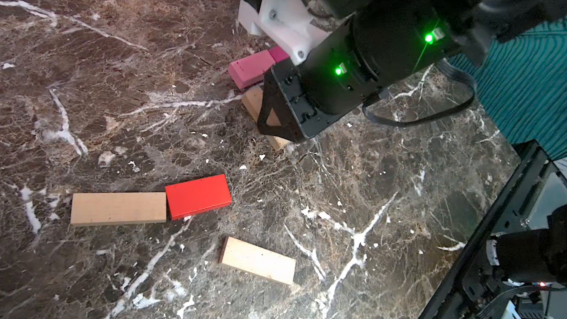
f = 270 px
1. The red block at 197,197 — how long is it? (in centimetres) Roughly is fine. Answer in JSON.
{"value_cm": 6}
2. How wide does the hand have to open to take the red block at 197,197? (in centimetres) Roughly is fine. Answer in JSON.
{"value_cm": 3}
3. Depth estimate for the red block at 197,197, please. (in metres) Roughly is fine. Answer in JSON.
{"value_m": 0.26}
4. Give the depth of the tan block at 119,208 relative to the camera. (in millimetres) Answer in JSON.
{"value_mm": 236}
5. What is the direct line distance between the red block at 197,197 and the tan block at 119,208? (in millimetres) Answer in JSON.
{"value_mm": 69}
